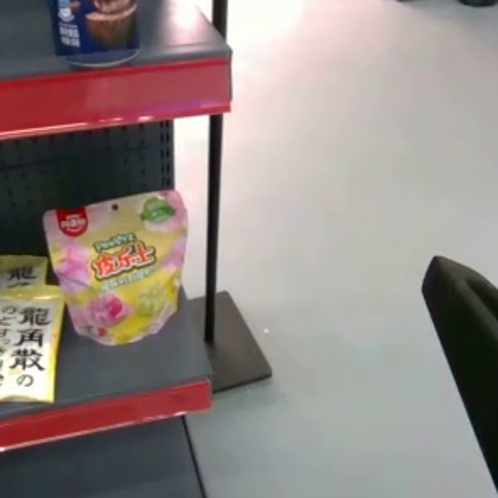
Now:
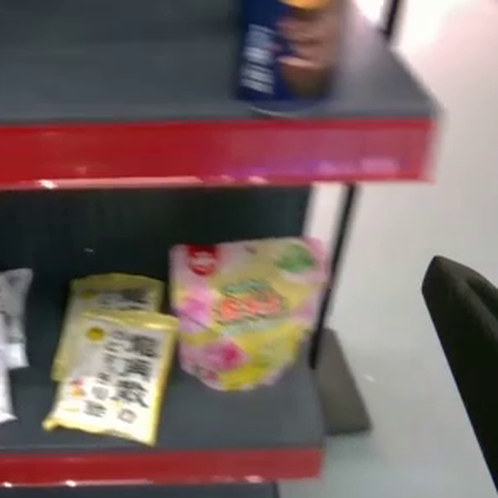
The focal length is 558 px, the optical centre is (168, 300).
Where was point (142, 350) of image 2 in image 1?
[34, 320]
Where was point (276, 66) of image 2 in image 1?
[81, 22]
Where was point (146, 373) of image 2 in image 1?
[39, 340]
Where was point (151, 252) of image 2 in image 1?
[32, 230]
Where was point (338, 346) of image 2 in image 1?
[233, 306]
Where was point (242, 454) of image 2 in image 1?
[138, 397]
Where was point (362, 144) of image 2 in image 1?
[171, 85]
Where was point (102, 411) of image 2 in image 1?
[1, 379]
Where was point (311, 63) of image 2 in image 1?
[111, 16]
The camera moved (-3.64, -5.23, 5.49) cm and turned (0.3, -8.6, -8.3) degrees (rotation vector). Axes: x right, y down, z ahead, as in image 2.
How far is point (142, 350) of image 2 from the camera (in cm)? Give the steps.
Match in image 1: (34, 320)
Lens distortion: small
With the camera's turn undone = (34, 320) rotated by (-0.3, 8.6, 8.3) degrees = (118, 309)
Disparity in y = 309 - 350 = -41 px
Pixels from centre = 309 - 300 = 9 px
Depth = (focal length * move down - pixels from centre * move ahead) / disparity = (558 * (-5.23) - 9 * 5.49) / (-41) = (-2918.34 - 49.41) / (-41) = -2967.75 / (-41) = 72.4 cm
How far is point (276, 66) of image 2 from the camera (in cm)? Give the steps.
Match in image 1: (81, 22)
Lens distortion: small
With the camera's turn undone = (81, 22) rotated by (-0.3, 8.6, 8.3) degrees = (206, 24)
Disparity in x = 206 - 276 = -70 px
Pixels from centre = 206 - 168 = 38 px
Depth = (focal length * move right - pixels from centre * move ahead) / disparity = (558 * (-3.64) - 38 * 5.49) / (-70) = (-2031.12 - 208.62) / (-70) = -2239.74 / (-70) = 32.0 cm
